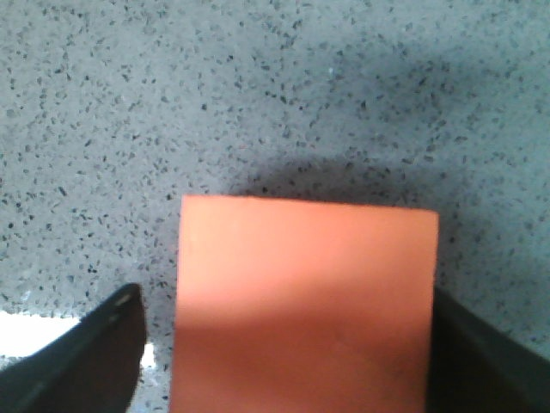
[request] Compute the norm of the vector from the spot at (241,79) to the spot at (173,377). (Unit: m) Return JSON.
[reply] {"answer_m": 0.108}
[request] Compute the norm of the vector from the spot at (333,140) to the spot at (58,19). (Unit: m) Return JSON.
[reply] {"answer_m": 0.112}
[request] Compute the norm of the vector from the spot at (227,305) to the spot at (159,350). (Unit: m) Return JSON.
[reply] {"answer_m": 0.071}
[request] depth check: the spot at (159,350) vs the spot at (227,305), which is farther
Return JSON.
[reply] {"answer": "spot at (159,350)"}
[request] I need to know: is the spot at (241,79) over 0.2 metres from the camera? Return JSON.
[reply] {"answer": false}
